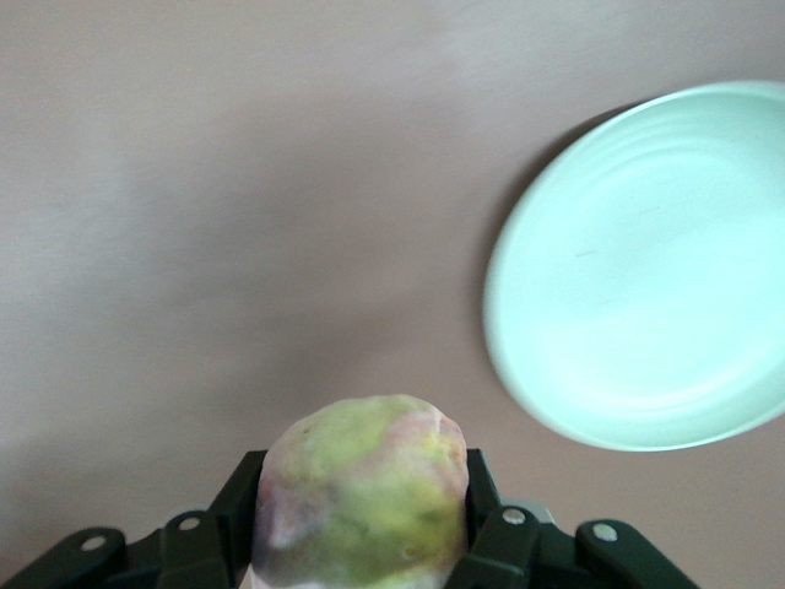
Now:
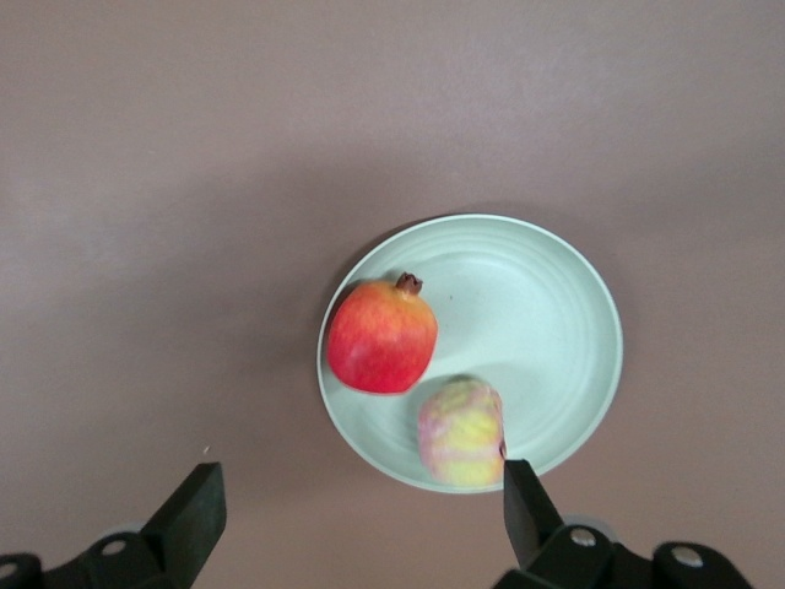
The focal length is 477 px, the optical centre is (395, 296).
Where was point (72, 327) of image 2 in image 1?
[183, 293]
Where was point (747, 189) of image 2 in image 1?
out of view
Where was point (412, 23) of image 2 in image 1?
out of view
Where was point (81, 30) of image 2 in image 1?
out of view
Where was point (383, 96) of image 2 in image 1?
out of view
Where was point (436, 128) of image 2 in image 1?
out of view
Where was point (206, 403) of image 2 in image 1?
[347, 369]
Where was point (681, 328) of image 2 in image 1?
out of view
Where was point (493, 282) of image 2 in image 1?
[708, 183]
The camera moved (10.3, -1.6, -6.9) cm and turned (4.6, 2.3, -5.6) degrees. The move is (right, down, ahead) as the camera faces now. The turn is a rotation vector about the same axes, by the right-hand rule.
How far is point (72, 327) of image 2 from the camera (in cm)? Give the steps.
Same point in image 1: (183, 293)
Lens distortion: small
Without the rotation = (183, 293) rotated by (-4.6, -2.3, 5.6) degrees = (159, 310)
Disparity in x = 159 - 72 = 87 px
Pixels from centre = 159 - 395 = -236 px
Depth = (focal length * move right - pixels from centre * move ahead) / disparity = (477 * 10.3 - (-236) * (-6.9)) / 87 = (4913.1 - 1628.4) / 87 = 3284.7 / 87 = 37.8 cm
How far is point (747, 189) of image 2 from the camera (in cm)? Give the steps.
Same point in image 1: out of view, so can't triangulate
Depth by eye: about 33.4 cm
